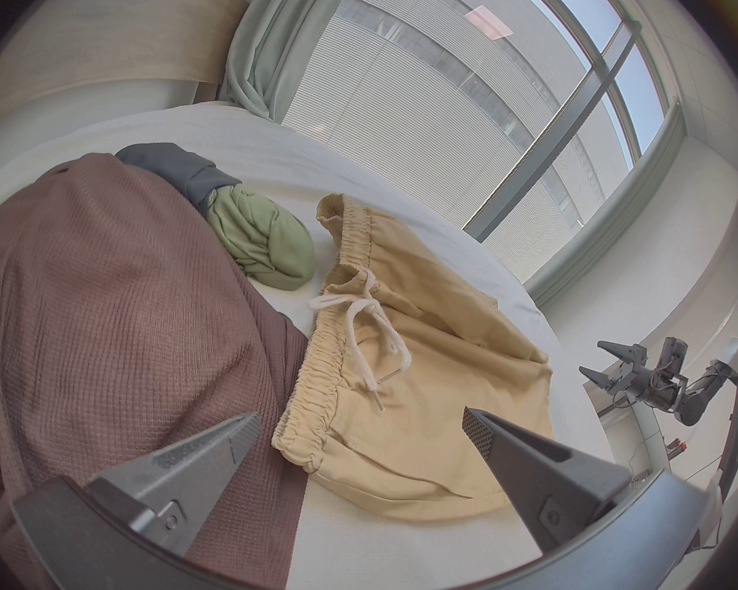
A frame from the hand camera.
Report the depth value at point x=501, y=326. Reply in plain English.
Somewhere near 254 mm.

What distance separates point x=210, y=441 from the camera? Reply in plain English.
Approximately 53 mm.

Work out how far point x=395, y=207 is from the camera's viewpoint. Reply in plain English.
616 mm.

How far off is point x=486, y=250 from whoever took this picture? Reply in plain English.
Depth: 1239 mm.

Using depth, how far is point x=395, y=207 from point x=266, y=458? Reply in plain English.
642 mm

